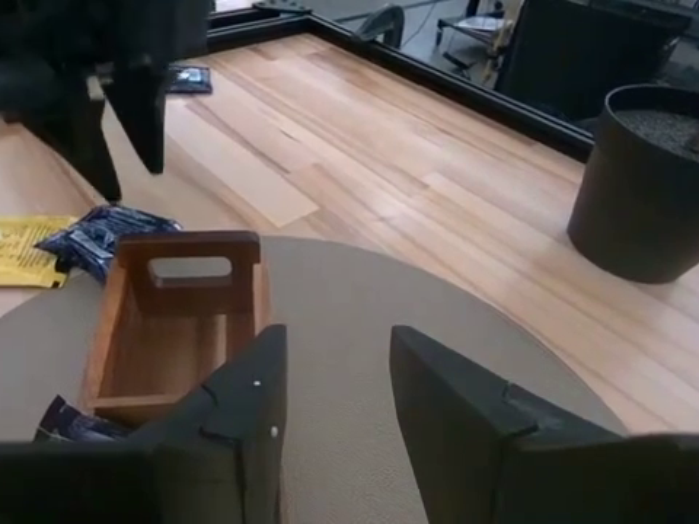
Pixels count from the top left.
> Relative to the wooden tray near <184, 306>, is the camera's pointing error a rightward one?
yes
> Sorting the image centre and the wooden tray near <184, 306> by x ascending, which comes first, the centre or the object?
the object
